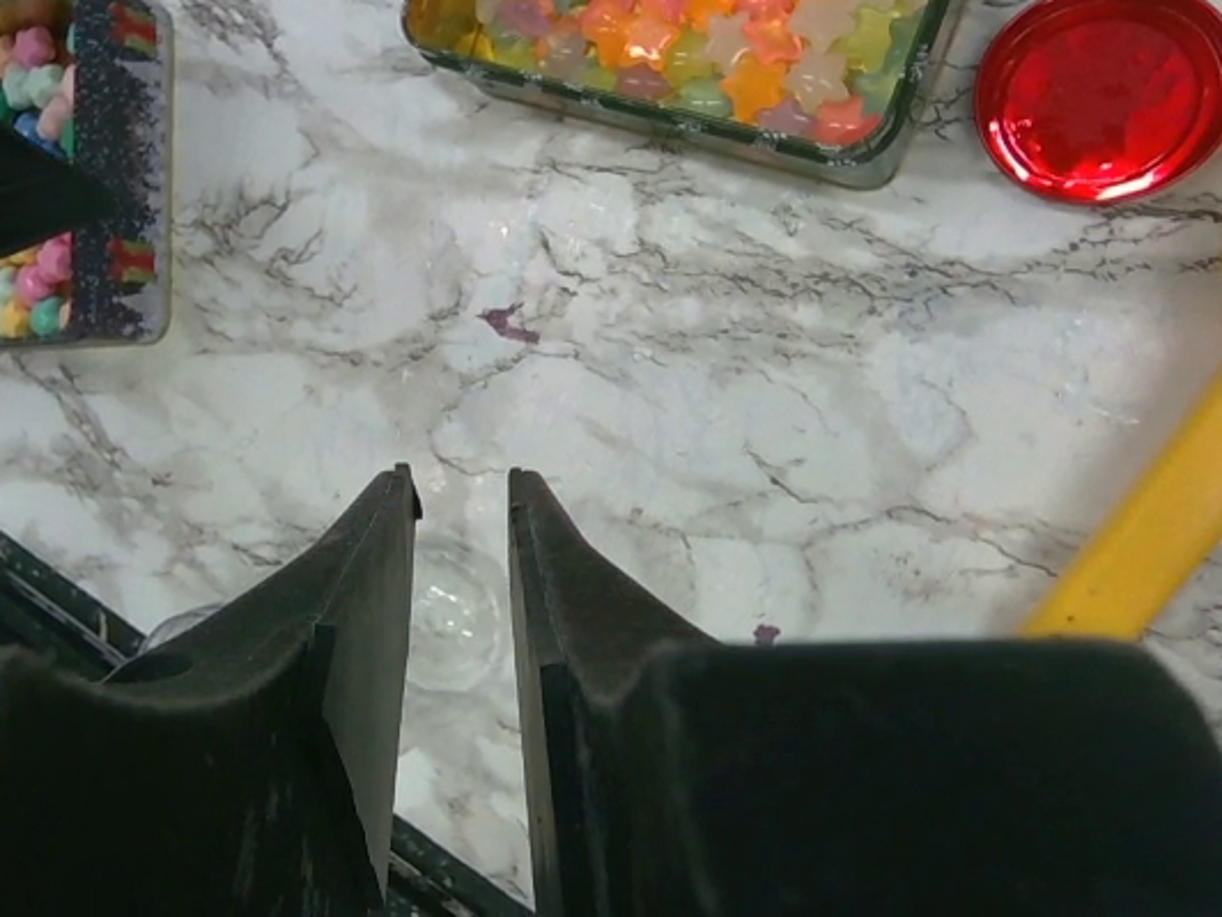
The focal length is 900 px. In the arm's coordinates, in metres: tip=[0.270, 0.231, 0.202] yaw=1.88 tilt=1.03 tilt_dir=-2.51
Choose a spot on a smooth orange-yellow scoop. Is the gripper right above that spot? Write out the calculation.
Smooth orange-yellow scoop: pixel (1163, 532)
Where the gripper would land: (732, 464)
Error right in the image ~ 0.117 m
Error up in the image ~ -0.018 m
Image right, in the arm's axes = (cos(yaw), sin(yaw)) = (cos(1.88), sin(1.88)) = (-0.304, 0.953)
Image up, in the arm's axes = (-sin(yaw), cos(yaw)) = (-0.953, -0.304)
Move = error right * image right + error up * image up = 0.117 * (-0.304, 0.953) + (-0.018) * (-0.953, -0.304) = (-0.018, 0.117) m
New position = tip + move = (0.270, 0.231) + (-0.018, 0.117) = (0.252, 0.348) m
Length of the move = sqrt((-0.018)**2 + 0.117**2) = 0.118 m
Lined up (within 0.02 m)? 0.118 >= 0.02, so no
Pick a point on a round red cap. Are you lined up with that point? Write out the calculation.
Round red cap: pixel (1096, 99)
Where the gripper would land: (732, 464)
Error right in the image ~ 0.113 m
Error up in the image ~ 0.106 m
Image right, in the arm's axes = (cos(yaw), sin(yaw)) = (cos(1.88), sin(1.88)) = (-0.304, 0.953)
Image up, in the arm's axes = (-sin(yaw), cos(yaw)) = (-0.953, -0.304)
Move = error right * image right + error up * image up = 0.113 * (-0.304, 0.953) + 0.106 * (-0.953, -0.304) = (-0.135, 0.075) m
New position = tip + move = (0.270, 0.231) + (-0.135, 0.075) = (0.135, 0.306) m
Length of the move = sqrt((-0.135)**2 + 0.075**2) = 0.154 m
Lined up (within 0.02 m)? 0.154 >= 0.02, so no
